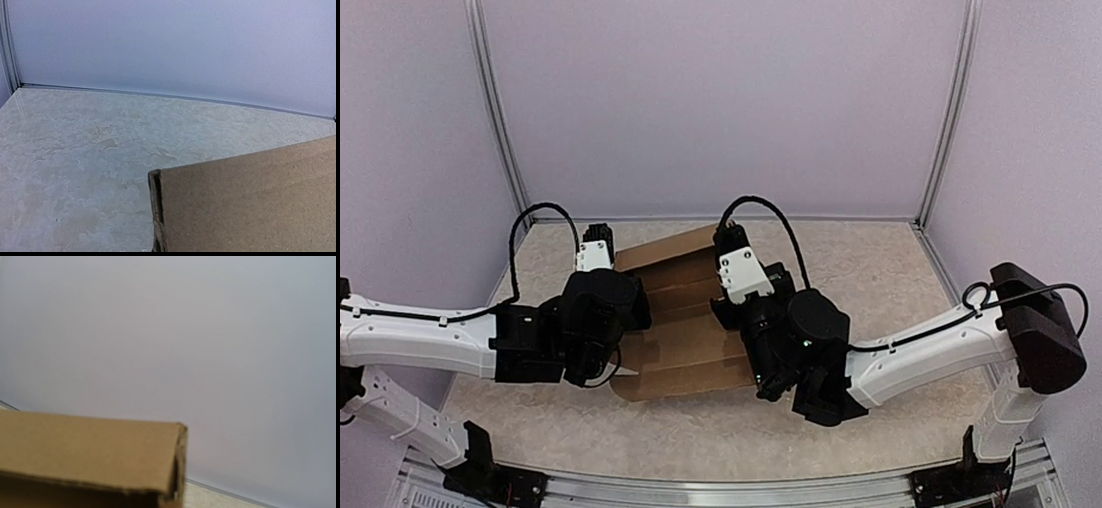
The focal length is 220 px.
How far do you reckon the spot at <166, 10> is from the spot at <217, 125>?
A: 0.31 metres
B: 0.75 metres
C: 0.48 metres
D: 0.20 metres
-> A
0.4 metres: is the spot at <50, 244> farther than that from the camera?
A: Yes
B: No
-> B
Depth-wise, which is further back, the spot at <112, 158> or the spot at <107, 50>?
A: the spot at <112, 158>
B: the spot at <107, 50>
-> B
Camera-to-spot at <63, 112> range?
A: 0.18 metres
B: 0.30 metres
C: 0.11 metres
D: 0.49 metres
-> D
